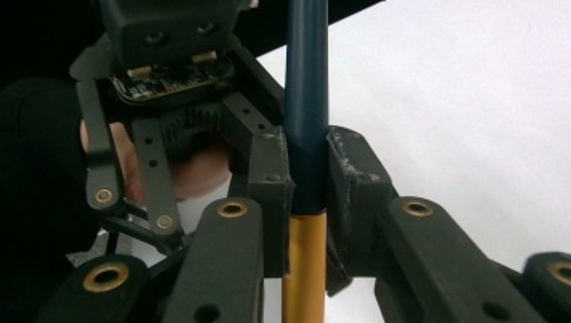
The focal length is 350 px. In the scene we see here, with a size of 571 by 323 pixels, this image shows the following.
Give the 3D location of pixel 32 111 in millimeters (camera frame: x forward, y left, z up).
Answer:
(229, 166, 33)

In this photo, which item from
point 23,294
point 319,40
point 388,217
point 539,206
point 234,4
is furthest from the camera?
point 23,294

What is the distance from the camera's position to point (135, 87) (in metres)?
0.144

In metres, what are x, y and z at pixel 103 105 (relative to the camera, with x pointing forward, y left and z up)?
(0.139, 0.072, 0.022)

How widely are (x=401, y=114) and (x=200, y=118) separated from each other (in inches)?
8.30

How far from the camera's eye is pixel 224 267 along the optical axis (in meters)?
0.056

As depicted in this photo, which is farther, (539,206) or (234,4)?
(539,206)

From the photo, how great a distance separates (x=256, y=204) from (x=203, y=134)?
0.389 ft

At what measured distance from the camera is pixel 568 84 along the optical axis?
11.03 inches

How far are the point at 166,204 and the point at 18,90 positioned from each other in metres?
0.190

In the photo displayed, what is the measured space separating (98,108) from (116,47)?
2.5 cm

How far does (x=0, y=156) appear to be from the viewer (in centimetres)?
22.9

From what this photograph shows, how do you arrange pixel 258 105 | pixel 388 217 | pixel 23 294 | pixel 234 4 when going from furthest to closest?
pixel 23 294 > pixel 258 105 > pixel 234 4 > pixel 388 217

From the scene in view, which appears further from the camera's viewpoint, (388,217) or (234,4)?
(234,4)

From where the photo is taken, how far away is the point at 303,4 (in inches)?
4.38

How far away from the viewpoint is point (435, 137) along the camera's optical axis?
28.4cm

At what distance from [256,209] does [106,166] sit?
0.084 m

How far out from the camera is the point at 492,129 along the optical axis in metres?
0.273

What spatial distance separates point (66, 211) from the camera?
0.258 metres

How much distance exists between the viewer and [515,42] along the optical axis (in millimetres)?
334

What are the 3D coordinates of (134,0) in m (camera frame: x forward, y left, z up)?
(0.125, 0.054, 0.057)

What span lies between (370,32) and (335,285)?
0.367 meters

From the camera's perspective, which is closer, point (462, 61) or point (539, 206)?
point (539, 206)
